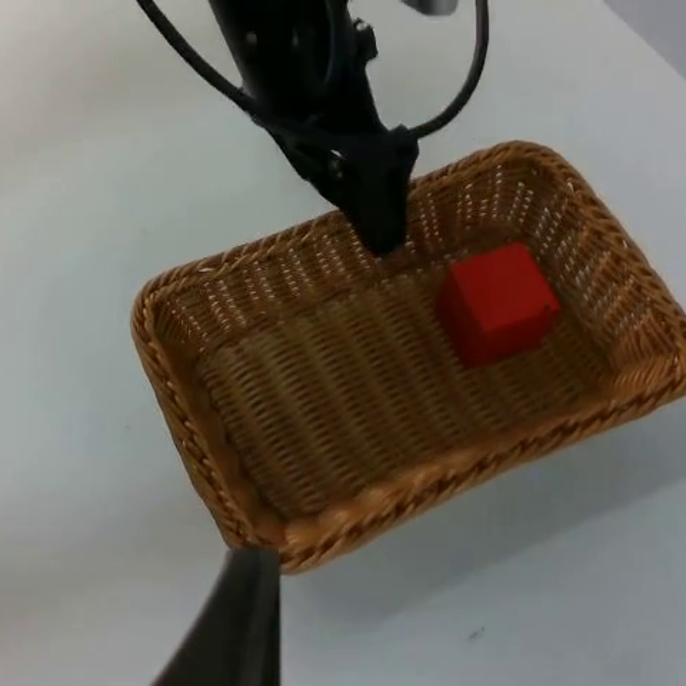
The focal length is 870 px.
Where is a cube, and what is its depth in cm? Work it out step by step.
Position in the image: (499, 303)
Endpoints: (444, 327), (546, 282)
Span in the image = sqrt((546 - 444)^2 + (327 - 282)^2) = 111 px
Physical span: about 6.7 cm
Depth = focal length * physical span / span in the image = 870 * 6.7 / 111 = 52.5 cm
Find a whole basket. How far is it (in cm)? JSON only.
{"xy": [282, 430], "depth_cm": 52.8}
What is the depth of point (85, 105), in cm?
66.1
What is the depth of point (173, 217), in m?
0.62
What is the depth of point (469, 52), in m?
0.69
